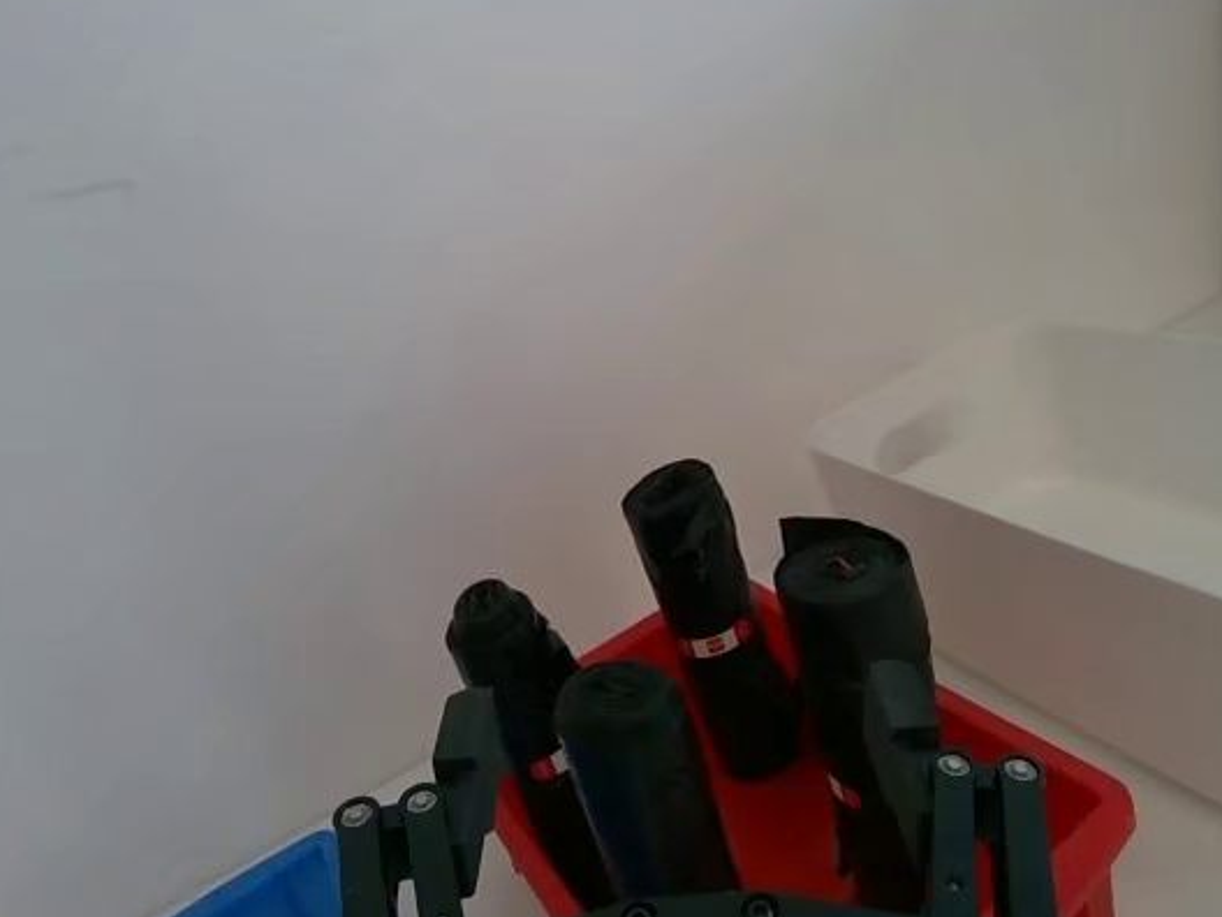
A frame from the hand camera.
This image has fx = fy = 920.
I'm wondering whether the black roll at 676,510 is less wide than 0.9 inches. -> no
Measure the white box at 1135,517 to the black roll at 676,510, straight line. Give it in inches. Round it. Answer in a sentence. -> The actual distance between the white box at 1135,517 and the black roll at 676,510 is close to 13 inches.
Report the depth value at the white box. Give it in inches. Round it. Answer in a sentence. -> The white box is at a depth of 22 inches.
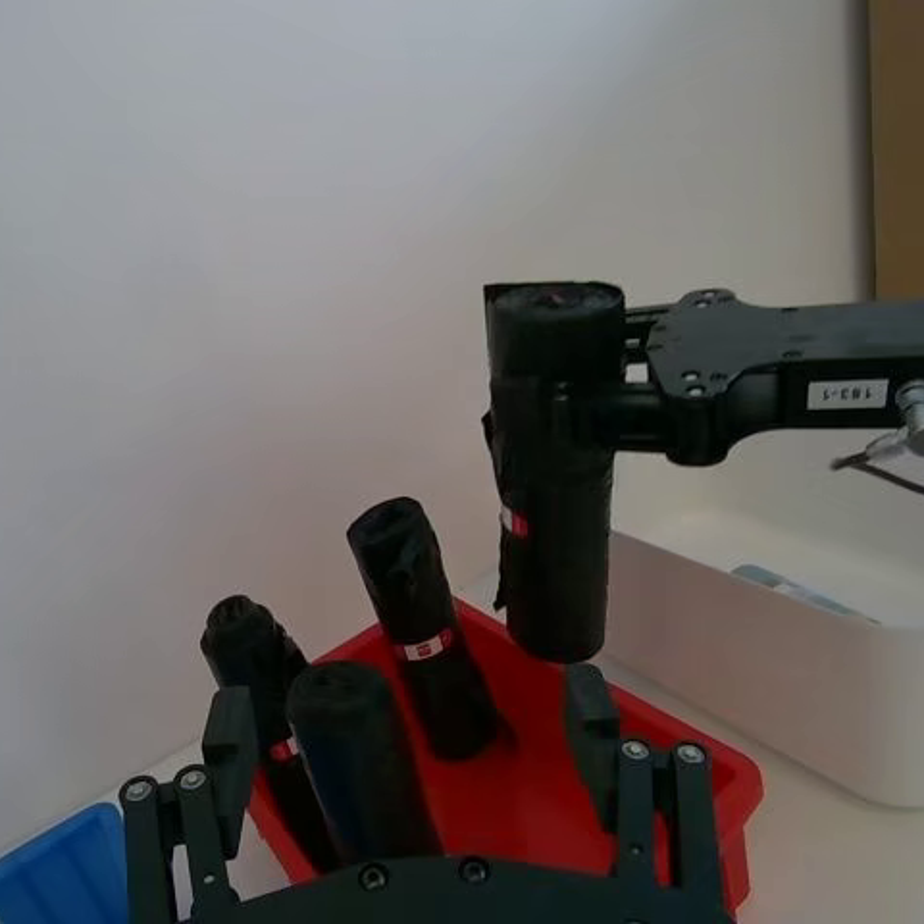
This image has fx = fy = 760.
Report the depth value at the black roll at 393,539. Give it in inches. Round it. Answer in a sentence. -> The black roll at 393,539 is at a depth of 16 inches.
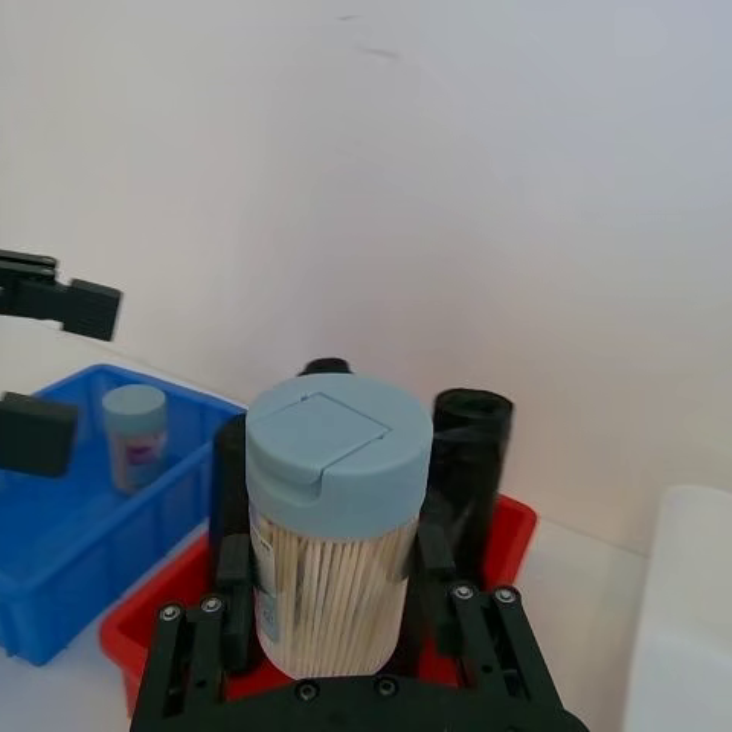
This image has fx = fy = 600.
Report the depth value at the pale blue lid at 337,441. Give it in inches. Round it. Answer in a sentence. -> The pale blue lid at 337,441 is at a depth of 6 inches.
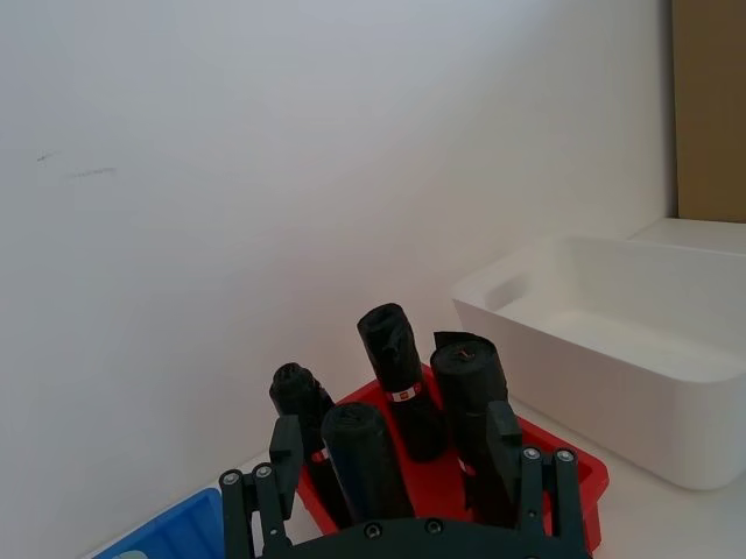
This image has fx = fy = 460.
Report the depth value at the black roll at 385,328. Give it in inches. Round it. Answer in a sentence. -> The black roll at 385,328 is at a depth of 16 inches.
